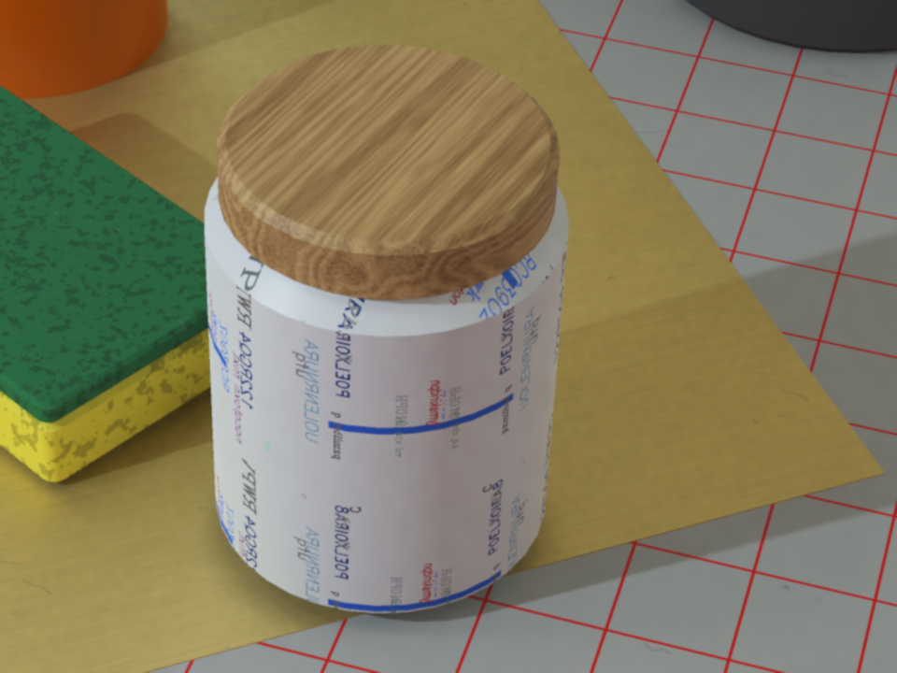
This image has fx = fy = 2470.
As seen in the photo, which lies farther from the camera: pixel [572, 262] or the jar at [384, 325]?
[A] the jar at [384, 325]
[B] pixel [572, 262]
-> B
How far apart are pixel [572, 262] and pixel [258, 139] in real space, point to point?
[A] 16 centimeters
[B] 23 centimeters
-> A
Need depth of pixel [258, 139] from the camera.
[A] 92 centimeters
[B] 50 centimeters
[C] 170 centimeters
-> B
Please determine whether pixel [719, 219] is closer to the camera than pixel [324, 483].
[A] No
[B] Yes
-> A
Please report the distance between the lens and pixel [563, 419].
[A] 571 centimeters
[B] 126 centimeters
[C] 59 centimeters
[D] 268 centimeters
-> C
Can you estimate how far the jar at [384, 325] is from pixel [324, 483]?
[A] 5 centimeters
[B] 2 centimeters
[C] 1 centimeter
-> A
